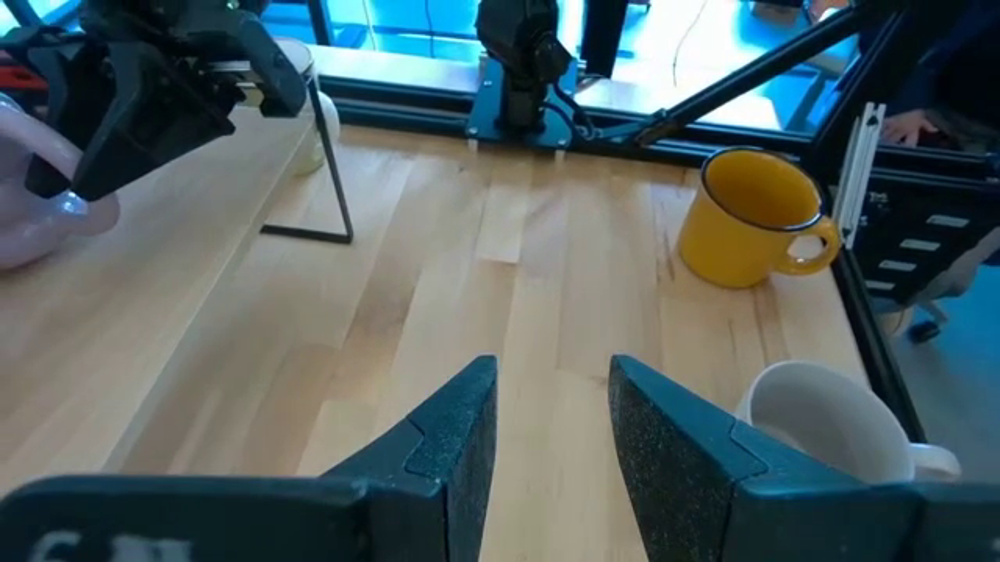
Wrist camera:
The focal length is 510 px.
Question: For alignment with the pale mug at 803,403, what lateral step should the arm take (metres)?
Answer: Should be 0.210 m right.

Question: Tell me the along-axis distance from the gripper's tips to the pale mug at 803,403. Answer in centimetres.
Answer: About 22.2 cm, forward only.

